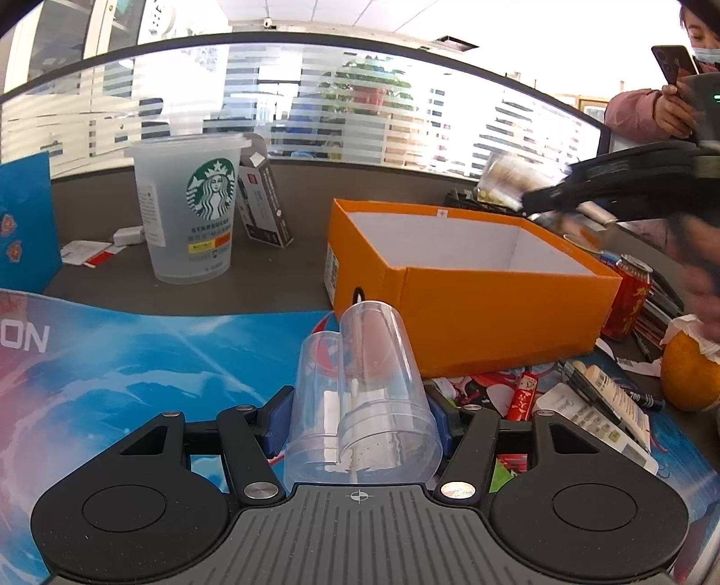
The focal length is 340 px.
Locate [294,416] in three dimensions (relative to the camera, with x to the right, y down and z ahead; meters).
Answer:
(-0.024, 0.037, 0.112)

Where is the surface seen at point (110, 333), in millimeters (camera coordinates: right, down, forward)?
(-247, 22, 264)

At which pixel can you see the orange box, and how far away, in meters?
[495, 311], 0.266 meters

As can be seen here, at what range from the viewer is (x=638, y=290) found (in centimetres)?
34.0

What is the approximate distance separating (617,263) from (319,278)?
41.8 centimetres

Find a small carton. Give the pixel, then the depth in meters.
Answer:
(263, 203), 0.442 meters

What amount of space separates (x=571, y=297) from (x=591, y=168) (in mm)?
156

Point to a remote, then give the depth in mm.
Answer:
(590, 419), 228 mm

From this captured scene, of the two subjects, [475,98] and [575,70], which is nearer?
[475,98]

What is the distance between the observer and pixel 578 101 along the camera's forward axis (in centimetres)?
338.7

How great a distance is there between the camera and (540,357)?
0.316 metres

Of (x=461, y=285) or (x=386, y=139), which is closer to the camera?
(x=461, y=285)

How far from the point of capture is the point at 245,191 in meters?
0.441

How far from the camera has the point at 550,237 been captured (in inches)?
15.62

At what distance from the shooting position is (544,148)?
563mm

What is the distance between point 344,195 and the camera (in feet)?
1.784

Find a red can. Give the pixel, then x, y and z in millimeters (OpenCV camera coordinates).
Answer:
(630, 297), at (365, -18, 349)

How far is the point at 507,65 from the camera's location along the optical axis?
3.895 meters

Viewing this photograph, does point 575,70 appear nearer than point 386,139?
No

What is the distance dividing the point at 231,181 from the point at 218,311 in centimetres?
15.9

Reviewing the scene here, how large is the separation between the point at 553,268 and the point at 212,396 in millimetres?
419
